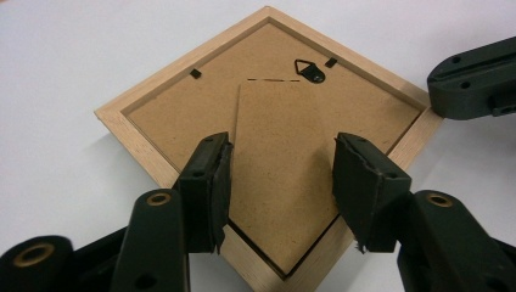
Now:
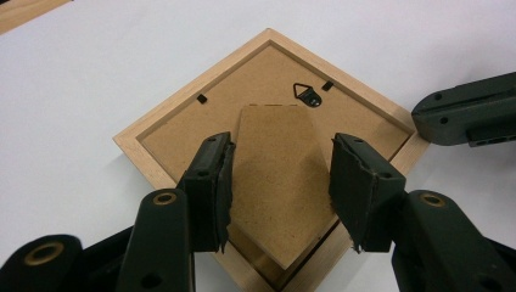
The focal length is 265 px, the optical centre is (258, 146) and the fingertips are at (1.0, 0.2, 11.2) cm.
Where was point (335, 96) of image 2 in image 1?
[339, 73]
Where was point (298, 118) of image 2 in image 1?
[300, 99]
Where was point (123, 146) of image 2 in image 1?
[106, 120]
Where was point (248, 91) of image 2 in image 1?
[246, 67]
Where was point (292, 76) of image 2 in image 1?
[293, 52]
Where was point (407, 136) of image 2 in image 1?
[417, 113]
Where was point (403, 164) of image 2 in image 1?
[416, 141]
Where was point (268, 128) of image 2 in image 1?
[268, 112]
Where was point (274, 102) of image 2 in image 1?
[274, 78]
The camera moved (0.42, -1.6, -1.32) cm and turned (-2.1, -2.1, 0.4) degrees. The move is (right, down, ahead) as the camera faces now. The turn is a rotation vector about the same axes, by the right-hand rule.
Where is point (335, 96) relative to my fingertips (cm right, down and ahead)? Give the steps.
Same point in image 1: (339, 73)
Lens distortion: small
Without the rotation = (339, 73) rotated by (2.1, 2.1, -0.4) degrees = (350, 61)
Disparity in y = 61 - 96 = -35 px
Pixels from centre = 61 - 146 = -85 px
Depth = (focal length · move down - pixels from centre · move ahead) / disparity = (265 · (-1.6) - (-85) · (-1.32)) / (-35) = (-424 - 112.2) / (-35) = -536.2 / (-35) = 15.3 cm
Right of the camera = (x - centre x) · depth / focal length = (335 - 258) · 15.3 / 265 = 4.4 cm
Down from the camera = (y - centre y) · depth / focal length = (96 - 146) · 15.3 / 265 = -2.9 cm
Offset = (right, down, depth) - fingertips = (4.4, -2.9, 15.3) - (1.0, 0.2, 11.2) = (3.4, -3.1, 4.1) cm
Between the fingers? no
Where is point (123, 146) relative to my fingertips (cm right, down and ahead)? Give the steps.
Same point in image 1: (106, 120)
Lens distortion: small
Without the rotation = (106, 120) rotated by (2.1, 2.1, -0.4) degrees = (118, 112)
Disparity in y = 112 - 146 = -34 px
Pixels from centre = 112 - 146 = -34 px
Depth = (focal length · move down - pixels from centre · move ahead) / disparity = (265 · (-1.6) - (-34) · (-1.32)) / (-34) = (-424 - 44.88) / (-34) = -468.88 / (-34) = 13.8 cm
Right of the camera = (x - centre x) · depth / focal length = (123 - 258) · 13.8 / 265 = -7.0 cm
Down from the camera = (y - centre y) · depth / focal length = (146 - 146) · 13.8 / 265 = 0.0 cm
Offset = (right, down, depth) - fingertips = (-7.0, 0.0, 13.8) - (1.0, 0.2, 11.2) = (-8.0, -0.2, 2.6) cm
Between the fingers? no
